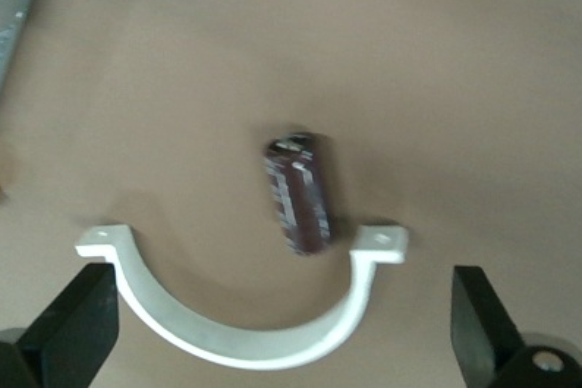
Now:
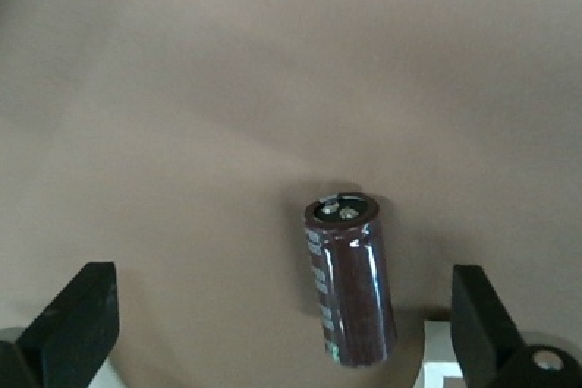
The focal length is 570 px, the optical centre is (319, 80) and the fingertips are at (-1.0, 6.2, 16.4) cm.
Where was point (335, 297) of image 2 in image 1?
[289, 205]
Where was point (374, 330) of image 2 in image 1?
[317, 228]
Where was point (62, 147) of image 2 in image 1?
[99, 104]
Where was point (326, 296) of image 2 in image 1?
[282, 205]
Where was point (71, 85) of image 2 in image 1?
[103, 58]
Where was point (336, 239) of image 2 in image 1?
[287, 165]
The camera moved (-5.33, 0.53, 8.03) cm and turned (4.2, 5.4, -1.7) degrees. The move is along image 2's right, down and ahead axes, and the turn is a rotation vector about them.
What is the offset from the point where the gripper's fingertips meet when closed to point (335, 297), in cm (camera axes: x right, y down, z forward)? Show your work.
In image 1: (289, 205)
Lens distortion: small
With the camera's turn undone = (289, 205) rotated by (-4.2, -5.4, 1.7) degrees = (229, 249)
Parallax in x = 229 - 335 = -106 px
Pixels from centre = 229 - 319 = -90 px
Depth = (focal length * move right - pixels from centre * move ahead) / parallax = (570 * (-5.33) - (-90) * 8.03) / (-106) = (-3038.1 - (-722.7)) / (-106) = -2315.4 / (-106) = 21.8 cm
Right of the camera = (x - centre x) * depth / focal length = (335 - 319) * 21.8 / 570 = 0.6 cm
Down from the camera = (y - centre y) * depth / focal length = (297 - 80) * 21.8 / 570 = 8.3 cm
From the fingertips = (right, down, depth) - fingertips = (0.6, 8.3, 21.8) - (-1.0, 6.2, 16.4) = (1.6, 2.1, 5.4) cm
Between the fingers? no
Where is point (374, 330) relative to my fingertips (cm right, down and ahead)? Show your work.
In image 1: (317, 228)
Lens distortion: small
With the camera's turn undone = (317, 228) rotated by (-4.2, -5.4, 1.7) degrees = (257, 274)
Parallax in x = 257 - 374 = -117 px
Pixels from centre = 257 - 319 = -62 px
Depth = (focal length * move right - pixels from centre * move ahead) / parallax = (570 * (-5.33) - (-62) * 8.03) / (-117) = (-3038.1 - (-497.86)) / (-117) = -2540.24 / (-117) = 21.7 cm
Right of the camera = (x - centre x) * depth / focal length = (374 - 319) * 21.7 / 570 = 2.1 cm
Down from the camera = (y - centre y) * depth / focal length = (330 - 80) * 21.7 / 570 = 9.5 cm
From the fingertips = (right, down, depth) - fingertips = (2.1, 9.5, 21.7) - (-1.0, 6.2, 16.4) = (3.1, 3.3, 5.3) cm
Between the fingers? no
